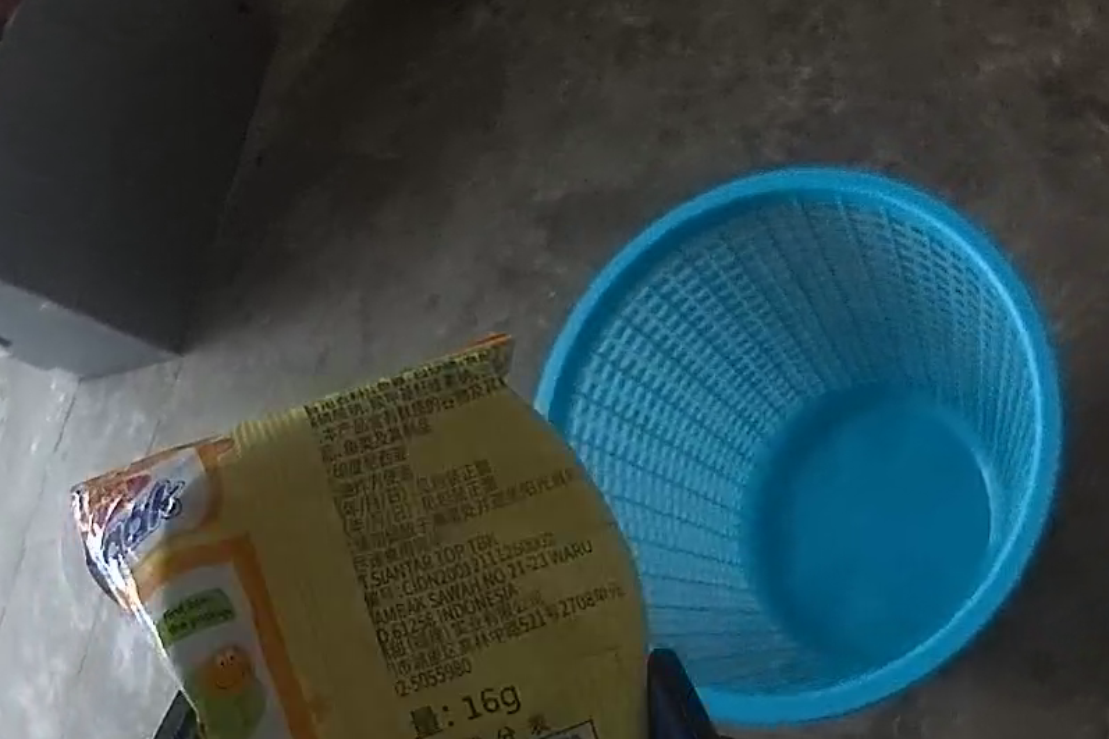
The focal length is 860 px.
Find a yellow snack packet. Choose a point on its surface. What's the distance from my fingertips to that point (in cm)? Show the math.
Where the fingertips would meet: at (452, 705), depth ≈ 12.9 cm
Yellow snack packet: at (408, 639), depth ≈ 10.7 cm
Ahead = object depth - fingertip depth = 10.7 - 12.9 = -2.2 cm
Right of the fingertips ≈ -0.6 cm
Down from the fingertips ≈ -1.5 cm
Distance = √(ahead² + right² + down²) = √((-2.2)² + (-0.6)² + (-1.5)²) = 2.7 cm
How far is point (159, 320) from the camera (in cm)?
107.8
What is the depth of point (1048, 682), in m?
0.406
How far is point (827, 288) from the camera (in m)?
0.424
